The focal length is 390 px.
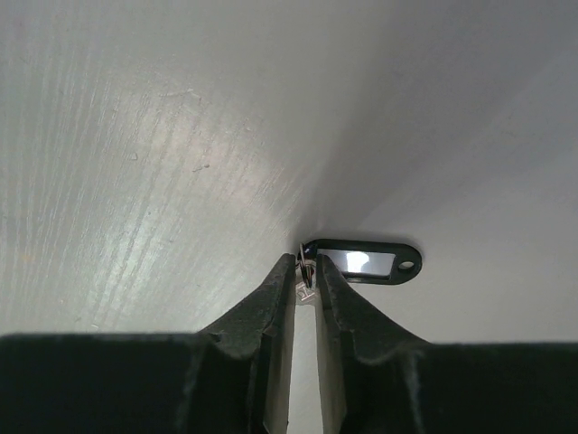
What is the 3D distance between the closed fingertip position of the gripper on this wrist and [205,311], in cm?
6.0

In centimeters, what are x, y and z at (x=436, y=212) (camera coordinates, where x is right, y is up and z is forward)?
(5.4, 0.2, 13.8)

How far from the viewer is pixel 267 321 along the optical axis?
0.084 metres

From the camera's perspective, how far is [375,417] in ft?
0.142

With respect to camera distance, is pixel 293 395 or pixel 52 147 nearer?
pixel 52 147

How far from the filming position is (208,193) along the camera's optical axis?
141mm

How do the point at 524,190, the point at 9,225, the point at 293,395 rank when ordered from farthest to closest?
the point at 293,395, the point at 9,225, the point at 524,190

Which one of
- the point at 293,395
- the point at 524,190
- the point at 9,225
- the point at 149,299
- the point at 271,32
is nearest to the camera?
the point at 271,32

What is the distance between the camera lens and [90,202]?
146mm

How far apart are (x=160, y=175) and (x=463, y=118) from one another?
0.102 meters

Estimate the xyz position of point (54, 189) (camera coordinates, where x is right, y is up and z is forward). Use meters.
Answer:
(-0.085, 0.010, 0.144)

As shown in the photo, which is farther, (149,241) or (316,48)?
(149,241)

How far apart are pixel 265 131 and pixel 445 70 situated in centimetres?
5.6

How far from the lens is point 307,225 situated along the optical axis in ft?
0.478

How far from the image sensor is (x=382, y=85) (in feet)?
0.367

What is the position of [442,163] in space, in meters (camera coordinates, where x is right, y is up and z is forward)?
(0.051, 0.018, 0.126)

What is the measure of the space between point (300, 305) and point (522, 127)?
110 millimetres

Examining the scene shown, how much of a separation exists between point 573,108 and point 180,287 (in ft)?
0.523

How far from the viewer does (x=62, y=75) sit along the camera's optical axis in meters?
0.118

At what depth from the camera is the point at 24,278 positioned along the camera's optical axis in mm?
175

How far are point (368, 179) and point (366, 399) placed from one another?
92 millimetres

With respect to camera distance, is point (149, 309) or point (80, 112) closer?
point (80, 112)

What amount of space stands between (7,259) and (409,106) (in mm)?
172

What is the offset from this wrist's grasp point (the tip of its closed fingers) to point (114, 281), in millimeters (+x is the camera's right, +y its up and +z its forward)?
(-82, -11, 24)

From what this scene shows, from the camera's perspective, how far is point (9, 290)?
182mm

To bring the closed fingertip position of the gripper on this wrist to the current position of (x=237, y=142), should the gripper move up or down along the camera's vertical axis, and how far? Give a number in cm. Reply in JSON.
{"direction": "up", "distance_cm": 4.1}

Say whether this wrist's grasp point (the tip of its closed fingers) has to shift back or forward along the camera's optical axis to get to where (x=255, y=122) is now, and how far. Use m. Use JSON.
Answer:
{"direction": "back", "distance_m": 0.027}
